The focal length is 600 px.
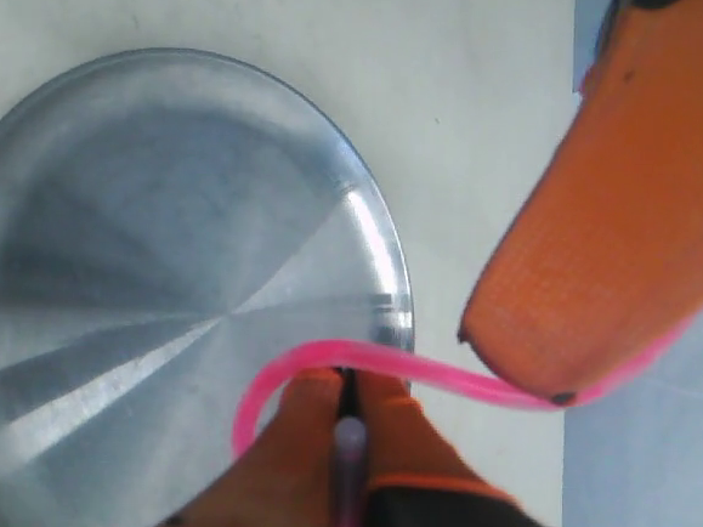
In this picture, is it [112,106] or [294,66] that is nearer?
[112,106]

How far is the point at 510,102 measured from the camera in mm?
626

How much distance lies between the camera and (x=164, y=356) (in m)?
0.282

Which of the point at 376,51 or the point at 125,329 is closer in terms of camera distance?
the point at 125,329

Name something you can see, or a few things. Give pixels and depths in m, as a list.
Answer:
- stick (329, 361): 0.109 m
- plate (123, 249): 0.274 m

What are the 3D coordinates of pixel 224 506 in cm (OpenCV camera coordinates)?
(-1.4, 2.7, 6.8)

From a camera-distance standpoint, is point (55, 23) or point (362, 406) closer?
point (362, 406)

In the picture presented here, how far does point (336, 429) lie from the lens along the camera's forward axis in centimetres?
9.0

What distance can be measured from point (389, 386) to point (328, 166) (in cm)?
27.8

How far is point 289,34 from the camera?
388mm

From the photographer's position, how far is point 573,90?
30.72 inches

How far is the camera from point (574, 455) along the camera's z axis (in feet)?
2.388

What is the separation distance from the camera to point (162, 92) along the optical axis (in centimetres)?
29.1

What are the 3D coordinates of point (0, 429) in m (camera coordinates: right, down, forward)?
(-0.128, 0.060, 0.224)

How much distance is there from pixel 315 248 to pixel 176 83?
0.123 metres

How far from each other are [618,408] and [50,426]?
0.666m

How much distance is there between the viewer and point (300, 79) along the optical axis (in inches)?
15.27

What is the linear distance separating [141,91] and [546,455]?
1.506 ft
